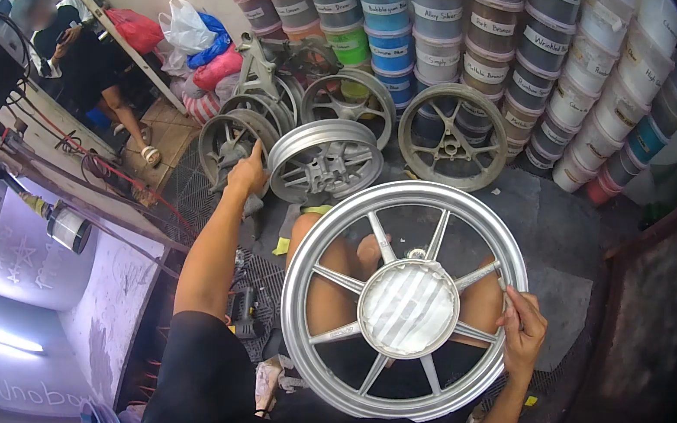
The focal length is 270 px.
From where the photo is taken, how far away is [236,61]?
1.082 meters

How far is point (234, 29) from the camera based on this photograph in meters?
0.873

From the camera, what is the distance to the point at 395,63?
0.801 metres

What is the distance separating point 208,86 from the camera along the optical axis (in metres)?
1.166

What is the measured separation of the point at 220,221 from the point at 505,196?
3.164ft

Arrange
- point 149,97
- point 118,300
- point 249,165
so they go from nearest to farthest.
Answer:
point 249,165 < point 118,300 < point 149,97

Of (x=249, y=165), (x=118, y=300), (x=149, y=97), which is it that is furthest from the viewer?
(x=149, y=97)

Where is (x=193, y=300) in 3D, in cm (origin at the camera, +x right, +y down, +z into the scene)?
(-18.1, 11.6, 28.7)

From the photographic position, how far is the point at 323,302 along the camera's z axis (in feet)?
1.454

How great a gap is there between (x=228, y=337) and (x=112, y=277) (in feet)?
3.123

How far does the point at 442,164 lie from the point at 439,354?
851 mm

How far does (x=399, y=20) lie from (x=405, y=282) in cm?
71.7

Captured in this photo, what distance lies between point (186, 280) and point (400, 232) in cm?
76.4

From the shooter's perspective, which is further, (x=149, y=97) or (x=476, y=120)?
(x=149, y=97)

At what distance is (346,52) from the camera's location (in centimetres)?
80.5

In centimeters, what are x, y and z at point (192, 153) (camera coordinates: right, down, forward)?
(-82.6, -32.8, 132.4)

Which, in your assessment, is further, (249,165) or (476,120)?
(476,120)

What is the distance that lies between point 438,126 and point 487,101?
245 mm

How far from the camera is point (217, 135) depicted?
1.021 metres

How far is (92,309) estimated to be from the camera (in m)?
0.729

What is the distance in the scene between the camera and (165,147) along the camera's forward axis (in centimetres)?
145.1

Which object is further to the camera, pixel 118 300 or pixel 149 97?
pixel 149 97

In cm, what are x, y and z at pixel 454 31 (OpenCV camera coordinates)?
(35.0, -51.0, 58.5)
